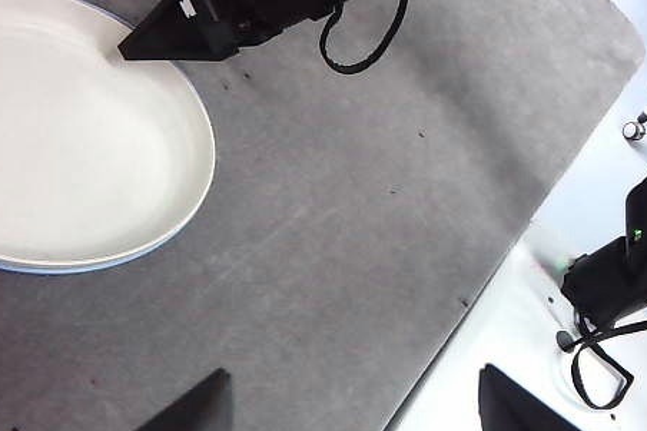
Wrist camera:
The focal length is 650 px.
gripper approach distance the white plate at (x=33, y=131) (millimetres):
289
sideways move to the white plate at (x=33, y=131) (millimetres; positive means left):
+198
